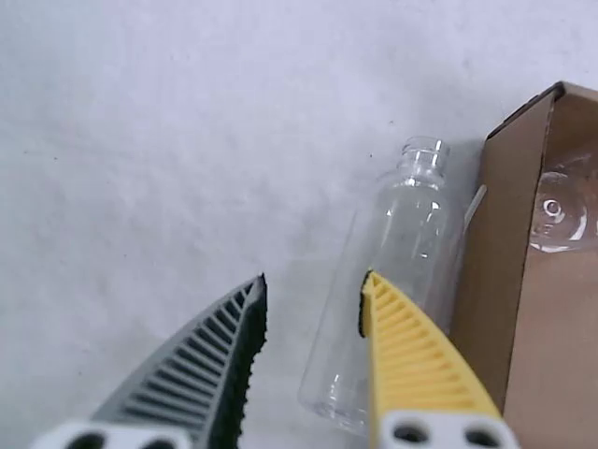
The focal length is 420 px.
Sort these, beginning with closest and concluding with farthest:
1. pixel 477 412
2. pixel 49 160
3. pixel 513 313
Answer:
pixel 477 412 → pixel 513 313 → pixel 49 160

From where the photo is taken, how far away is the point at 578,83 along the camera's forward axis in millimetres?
206

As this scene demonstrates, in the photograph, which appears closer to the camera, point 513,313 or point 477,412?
point 477,412

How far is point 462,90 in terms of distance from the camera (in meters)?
0.199

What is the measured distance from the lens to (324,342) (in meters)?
0.171

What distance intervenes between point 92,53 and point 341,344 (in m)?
0.164

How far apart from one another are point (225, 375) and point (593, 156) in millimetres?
176

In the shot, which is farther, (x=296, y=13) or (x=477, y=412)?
(x=296, y=13)

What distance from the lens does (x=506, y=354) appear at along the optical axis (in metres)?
0.130

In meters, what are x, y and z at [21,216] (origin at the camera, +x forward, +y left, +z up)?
(0.168, 0.110, 0.004)

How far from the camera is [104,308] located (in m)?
0.165

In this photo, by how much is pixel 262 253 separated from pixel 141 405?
9.9 centimetres

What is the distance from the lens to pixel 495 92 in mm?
201

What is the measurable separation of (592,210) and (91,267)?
21.7cm

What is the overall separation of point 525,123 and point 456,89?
4.9 cm

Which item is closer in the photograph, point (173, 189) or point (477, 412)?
point (477, 412)

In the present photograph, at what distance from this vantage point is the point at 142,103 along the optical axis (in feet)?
0.600

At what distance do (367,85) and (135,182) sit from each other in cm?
11.2

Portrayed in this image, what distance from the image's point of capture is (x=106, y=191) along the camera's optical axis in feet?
0.570

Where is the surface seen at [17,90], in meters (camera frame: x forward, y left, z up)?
(0.179, 0.119, 0.057)

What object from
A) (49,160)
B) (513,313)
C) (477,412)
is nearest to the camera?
(477,412)

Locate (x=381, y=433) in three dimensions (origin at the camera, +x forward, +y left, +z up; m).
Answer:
(0.078, -0.015, -0.038)

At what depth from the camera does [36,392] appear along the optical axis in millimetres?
156
